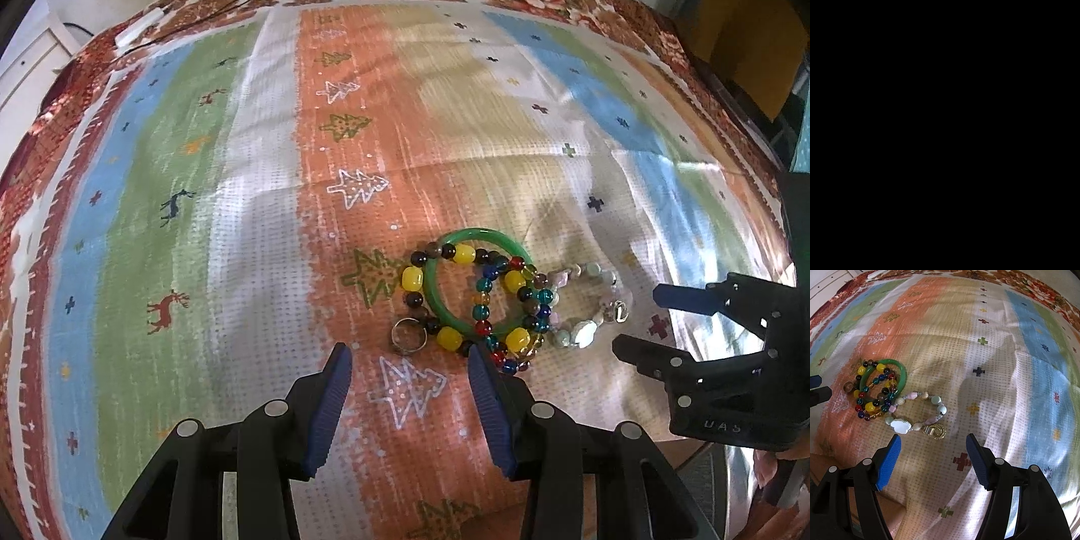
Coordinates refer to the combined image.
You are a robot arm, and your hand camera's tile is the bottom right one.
How big is the gold clasp seen at (934, 431) along its longest side (mm)? Leave out the unit.
26
how wide would u say the gold clasp seen at (934, 431) is
In mm, please. Leave out the unit.
17
